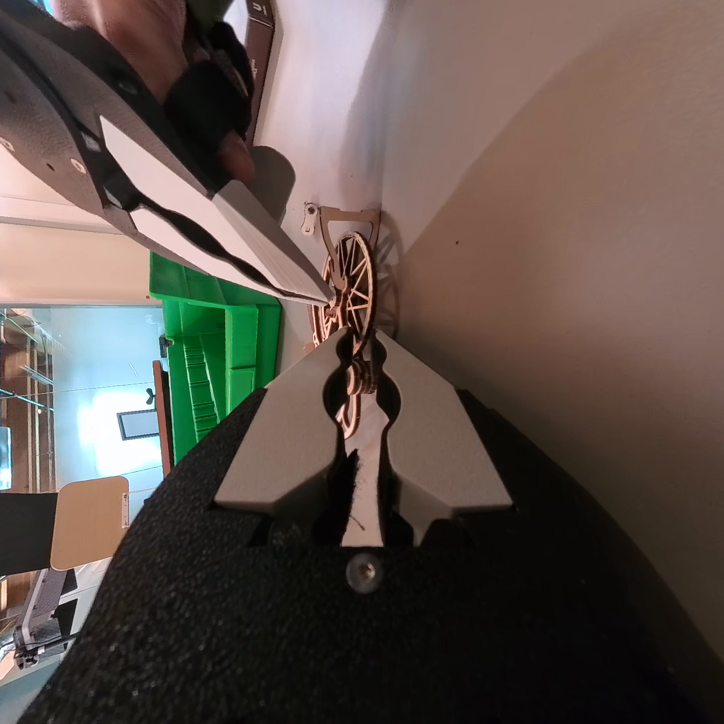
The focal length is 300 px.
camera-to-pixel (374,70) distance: 143 millimetres
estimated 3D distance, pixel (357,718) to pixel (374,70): 209 millimetres
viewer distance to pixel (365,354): 166 millimetres
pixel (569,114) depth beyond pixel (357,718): 41 millimetres
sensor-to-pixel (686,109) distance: 60 millimetres
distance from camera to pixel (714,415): 61 millimetres
